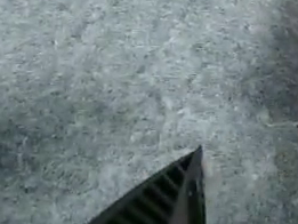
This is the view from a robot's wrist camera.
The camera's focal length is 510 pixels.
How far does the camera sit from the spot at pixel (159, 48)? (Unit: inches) About 10.3 in.
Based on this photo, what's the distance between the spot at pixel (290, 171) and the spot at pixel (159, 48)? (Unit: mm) About 90 mm.
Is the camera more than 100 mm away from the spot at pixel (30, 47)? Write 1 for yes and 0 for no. 1
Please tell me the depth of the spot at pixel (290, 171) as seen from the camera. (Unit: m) About 0.238 m.
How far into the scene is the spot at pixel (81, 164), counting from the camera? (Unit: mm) About 228 mm.
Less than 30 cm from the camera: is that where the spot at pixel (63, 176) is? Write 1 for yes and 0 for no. 1
